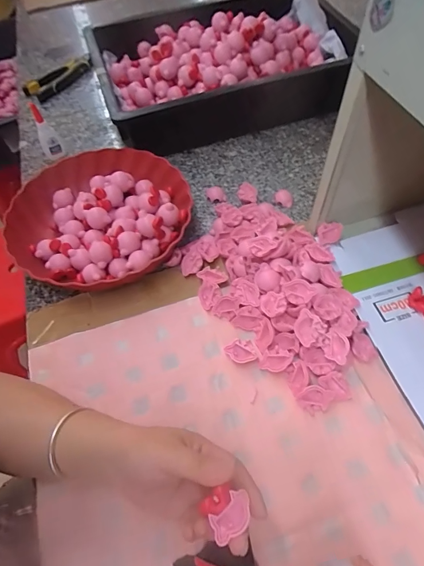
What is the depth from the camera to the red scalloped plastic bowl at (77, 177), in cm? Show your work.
Opposite edges: (4, 218), (191, 218)
True size across the view: about 25.4 cm
Size in pixels = 191 - 4 = 187 px
Focal length: about 350 px
Distance = focal length * true size / size in pixels = 350 * 25.4 / 187 = 47.5 cm
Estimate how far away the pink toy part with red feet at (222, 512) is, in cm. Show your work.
Opposite edges: (224, 485), (224, 547)
True size across the view: about 4.4 cm
Size in pixels = 547 - 485 = 62 px
Distance = focal length * true size / size in pixels = 350 * 4.4 / 62 = 24.8 cm
